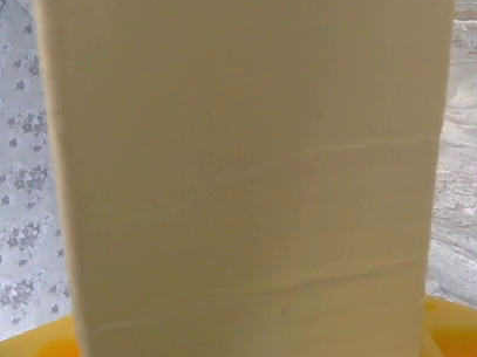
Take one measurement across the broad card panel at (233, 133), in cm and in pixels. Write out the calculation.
Physical size ~ 4.6 cm
Endpoints: (50, 133), (440, 133)
Size in the image = 440 - 50 = 390 px
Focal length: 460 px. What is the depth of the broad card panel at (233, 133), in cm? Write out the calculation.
Depth = focal length * physical size / size in the image = 460 * 4.6 / 390 = 5.4 cm
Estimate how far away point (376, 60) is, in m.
0.055
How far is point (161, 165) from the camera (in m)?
0.052
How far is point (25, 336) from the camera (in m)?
0.072
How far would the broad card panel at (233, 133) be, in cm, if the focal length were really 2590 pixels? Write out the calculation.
Depth = focal length * physical size / size in the image = 2590 * 4.6 / 390 = 30.5 cm
